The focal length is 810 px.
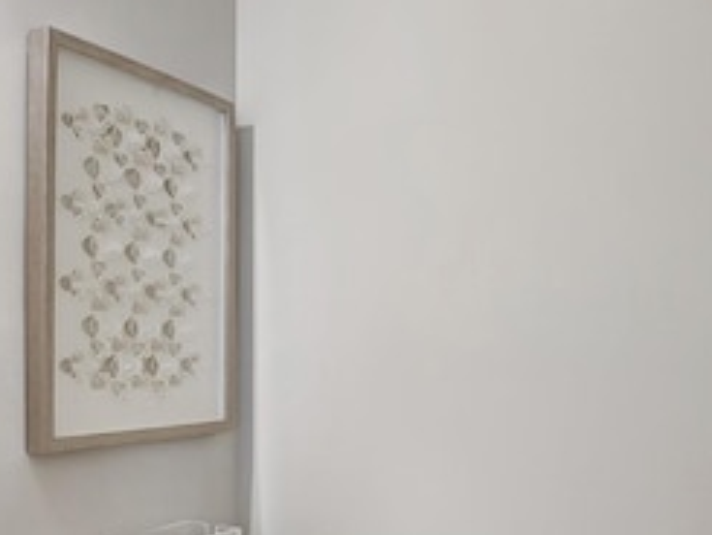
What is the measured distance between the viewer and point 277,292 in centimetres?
200

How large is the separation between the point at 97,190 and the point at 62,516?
0.65 m

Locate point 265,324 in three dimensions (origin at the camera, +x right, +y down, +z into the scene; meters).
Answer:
(-0.23, 0.15, 2.01)

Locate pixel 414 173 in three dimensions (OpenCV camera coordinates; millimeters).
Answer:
(123, -200, 1858)

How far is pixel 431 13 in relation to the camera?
1875 millimetres

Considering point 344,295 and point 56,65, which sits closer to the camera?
point 56,65

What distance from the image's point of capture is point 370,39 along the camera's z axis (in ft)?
6.36

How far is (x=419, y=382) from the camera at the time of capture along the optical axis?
70.9 inches

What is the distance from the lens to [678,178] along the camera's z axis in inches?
63.5

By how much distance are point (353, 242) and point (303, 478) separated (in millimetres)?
580

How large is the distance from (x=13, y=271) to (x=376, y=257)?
2.61 ft

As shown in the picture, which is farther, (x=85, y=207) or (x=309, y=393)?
(x=309, y=393)

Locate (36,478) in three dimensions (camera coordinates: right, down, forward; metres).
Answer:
(-0.60, 0.40, 1.45)

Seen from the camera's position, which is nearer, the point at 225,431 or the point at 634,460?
the point at 634,460

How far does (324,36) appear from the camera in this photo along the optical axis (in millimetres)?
1997

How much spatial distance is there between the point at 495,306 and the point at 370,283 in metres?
0.30

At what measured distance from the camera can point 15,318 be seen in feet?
4.75

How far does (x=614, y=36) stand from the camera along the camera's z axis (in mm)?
1692

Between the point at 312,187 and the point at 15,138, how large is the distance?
71 centimetres

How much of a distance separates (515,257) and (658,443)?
1.53 feet

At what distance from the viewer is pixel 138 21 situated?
5.90 feet
